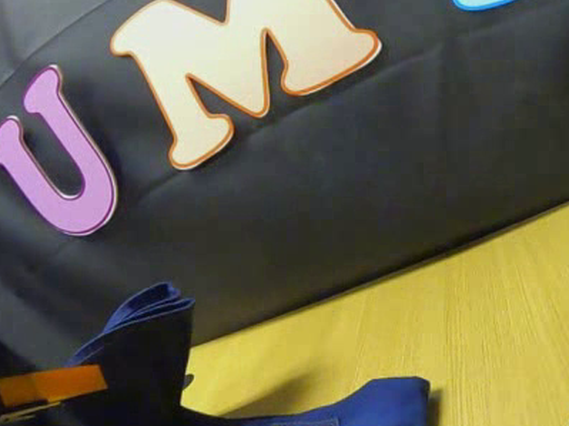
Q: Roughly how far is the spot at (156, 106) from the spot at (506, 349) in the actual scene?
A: 62.3 cm
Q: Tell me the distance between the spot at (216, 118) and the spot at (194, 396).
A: 51.5 cm
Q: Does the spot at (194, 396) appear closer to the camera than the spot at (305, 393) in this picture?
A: nope
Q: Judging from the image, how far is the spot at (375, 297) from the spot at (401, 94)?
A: 33.7 cm
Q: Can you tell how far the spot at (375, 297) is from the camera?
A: 67.0 cm
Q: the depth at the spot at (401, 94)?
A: 57.8 cm
